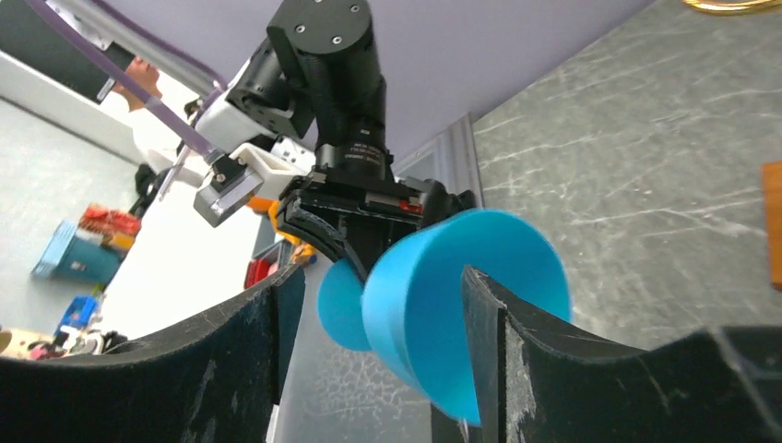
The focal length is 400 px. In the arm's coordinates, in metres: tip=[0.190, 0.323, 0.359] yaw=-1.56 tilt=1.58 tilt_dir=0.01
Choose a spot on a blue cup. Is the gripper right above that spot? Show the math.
Blue cup: at (408, 327)
Where the gripper would land: (409, 285)
Offset right in the image ≈ -0.004 m
Offset up in the image ≈ -0.015 m
Image right, in the arm's axes = (cos(yaw), sin(yaw)) = (cos(-1.56), sin(-1.56)) = (0.011, -1.000)
Image up, in the arm's axes = (-sin(yaw), cos(yaw)) = (1.000, 0.011)
Move = offset right × image right + offset up × image up = -0.004 × (0.011, -1.000) + (-0.015) × (1.000, 0.011) = (-0.015, 0.004) m
Target = tip + move = (0.190, 0.323) + (-0.015, 0.004) = (0.175, 0.327) m
Length of the move = √((-0.015)² + 0.004²) = 0.016 m
Lined up (within 0.02 m)? 0.016 < 0.02, so yes
